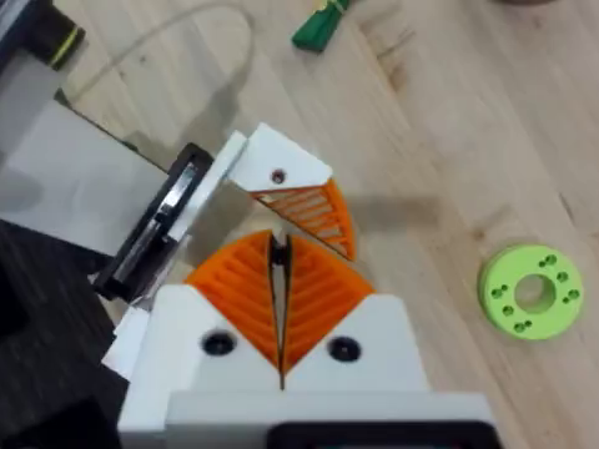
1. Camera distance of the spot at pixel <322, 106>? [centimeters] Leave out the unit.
44.6
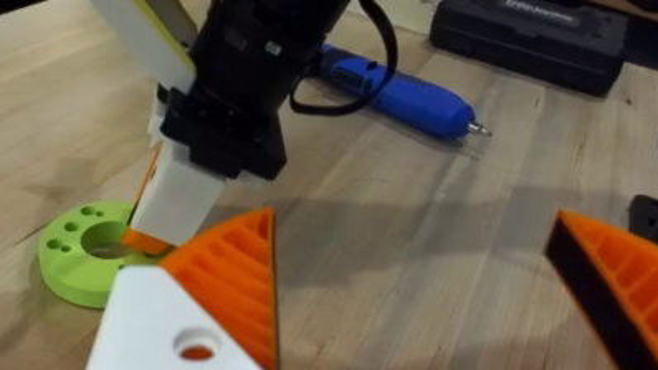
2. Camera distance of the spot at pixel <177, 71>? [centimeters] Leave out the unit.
29.0
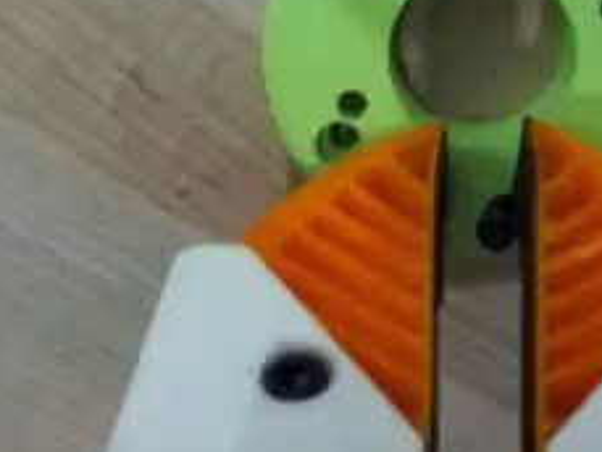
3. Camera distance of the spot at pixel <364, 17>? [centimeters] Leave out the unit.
19.8
